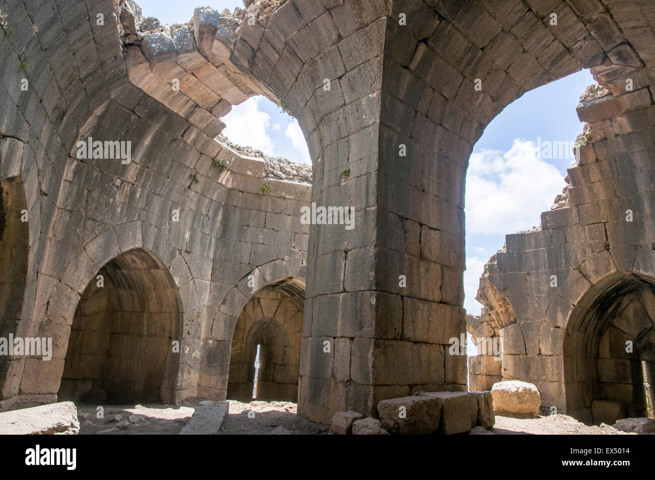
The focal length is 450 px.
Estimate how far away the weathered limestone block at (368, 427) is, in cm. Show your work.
Endpoints: (351, 432), (388, 432)
Real size ~ 30.4 cm
Apparent size = 388 - 351 = 37 px
Depth = focal length * real size / apparent size = 450 * 30.4 / 37 = 369.7 cm
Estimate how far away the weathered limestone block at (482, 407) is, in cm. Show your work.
Endpoints: (480, 391), (488, 429)
Real size ~ 39.1 cm
Apparent size = sqrt((488 - 480)**2 + (429 - 391)**2) = 39 px
Depth = focal length * real size / apparent size = 450 * 39.1 / 39 = 451.2 cm
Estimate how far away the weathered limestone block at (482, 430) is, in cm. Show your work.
Endpoints: (469, 434), (495, 434)
Real size ~ 24.9 cm
Apparent size = 495 - 469 = 26 px
Depth = focal length * real size / apparent size = 450 * 24.9 / 26 = 431.0 cm
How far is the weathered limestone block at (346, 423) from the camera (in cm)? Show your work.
Endpoints: (332, 418), (363, 418)
Real size ~ 26.7 cm
Apparent size = 363 - 332 = 31 px
Depth = focal length * real size / apparent size = 450 * 26.7 / 31 = 387.6 cm
